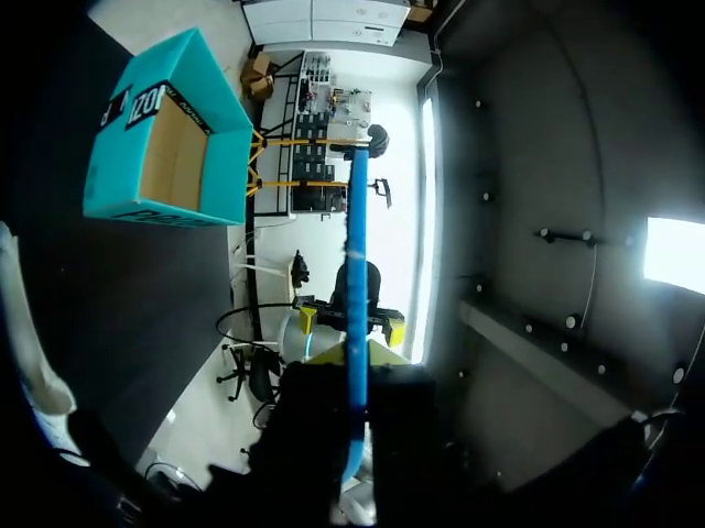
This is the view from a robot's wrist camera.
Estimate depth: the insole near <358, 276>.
~8 centimetres.

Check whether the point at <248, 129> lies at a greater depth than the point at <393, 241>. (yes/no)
No.

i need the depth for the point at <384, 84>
~283 centimetres.

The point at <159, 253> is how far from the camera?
~36 centimetres.

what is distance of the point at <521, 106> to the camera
~184 centimetres.

